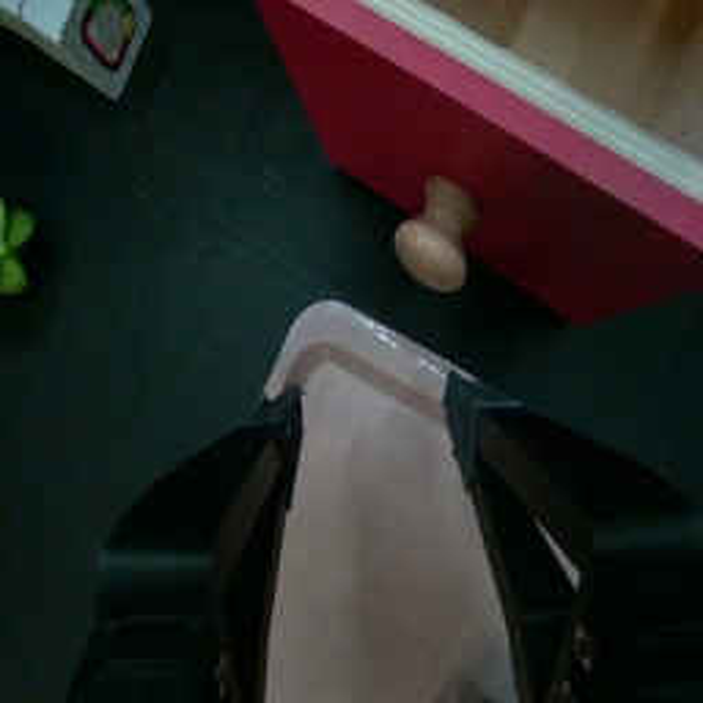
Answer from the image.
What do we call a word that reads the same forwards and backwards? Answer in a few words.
A palindrome
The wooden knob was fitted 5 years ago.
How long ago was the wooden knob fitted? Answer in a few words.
5 years ago
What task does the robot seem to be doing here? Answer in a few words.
Reaching over a shallow dish
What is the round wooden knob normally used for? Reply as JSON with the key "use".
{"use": "pulling a drawer open"}
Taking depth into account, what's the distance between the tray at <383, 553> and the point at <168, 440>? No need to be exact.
12 cm
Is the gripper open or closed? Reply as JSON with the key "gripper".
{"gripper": "open"}
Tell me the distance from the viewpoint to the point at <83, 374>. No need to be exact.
23 cm
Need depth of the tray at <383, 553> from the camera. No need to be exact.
21 cm
